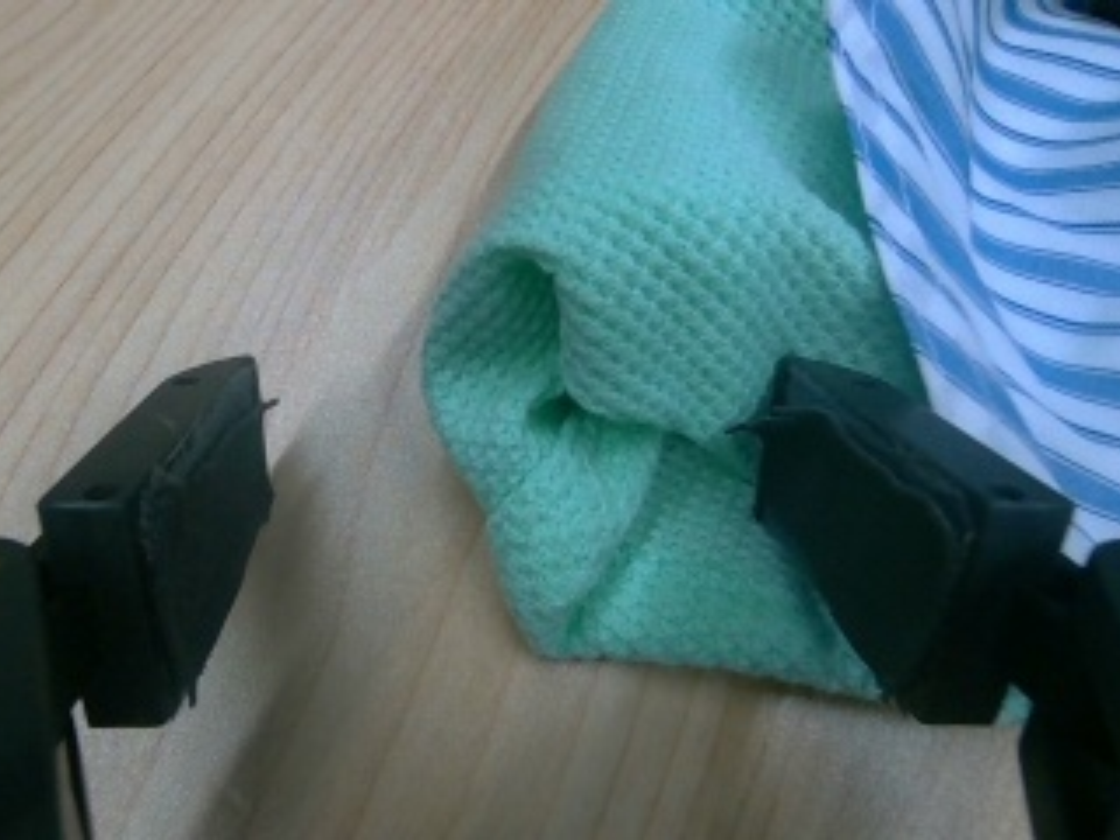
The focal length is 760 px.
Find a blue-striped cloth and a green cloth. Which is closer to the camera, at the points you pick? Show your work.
Blue-striped cloth: at (1027, 113), depth ~ 13.0 cm
Green cloth: at (666, 264), depth ~ 8.3 cm
Comparison: 8.3 < 13.0
Answer: green cloth
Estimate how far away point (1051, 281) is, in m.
0.118
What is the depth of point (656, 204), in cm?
8.3
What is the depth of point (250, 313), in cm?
11.4
